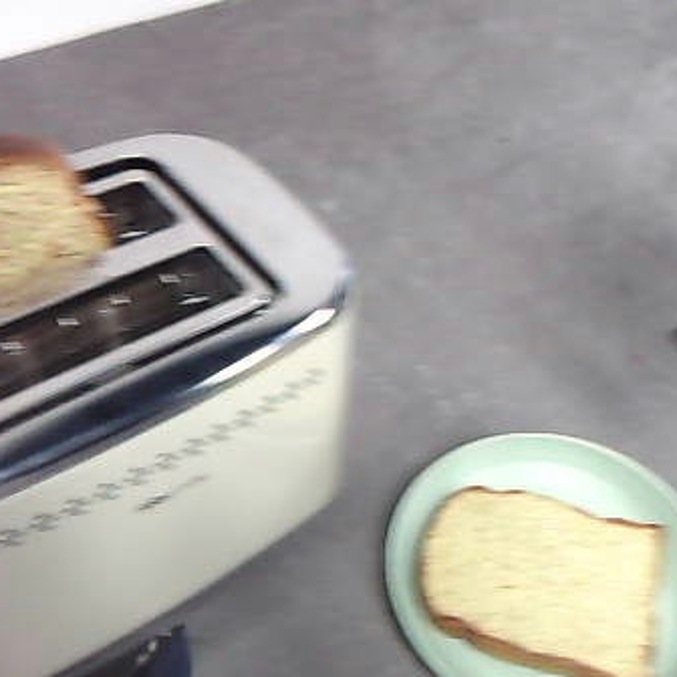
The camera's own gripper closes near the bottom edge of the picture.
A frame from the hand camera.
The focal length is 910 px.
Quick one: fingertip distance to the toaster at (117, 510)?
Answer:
30.6cm
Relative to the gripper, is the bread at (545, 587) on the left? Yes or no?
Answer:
No
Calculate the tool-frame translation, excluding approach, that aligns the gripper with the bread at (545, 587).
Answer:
4.1cm to the right and 18.4cm down
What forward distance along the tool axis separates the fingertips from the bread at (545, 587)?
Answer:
36.7cm
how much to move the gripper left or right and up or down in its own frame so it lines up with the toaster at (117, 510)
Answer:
15.5cm to the left and 8.4cm down
